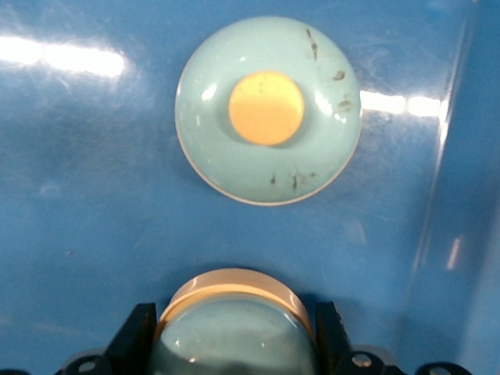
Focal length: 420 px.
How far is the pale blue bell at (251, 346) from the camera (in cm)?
13.7
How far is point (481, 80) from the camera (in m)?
0.140
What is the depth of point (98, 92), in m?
0.154
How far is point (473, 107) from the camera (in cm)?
14.1
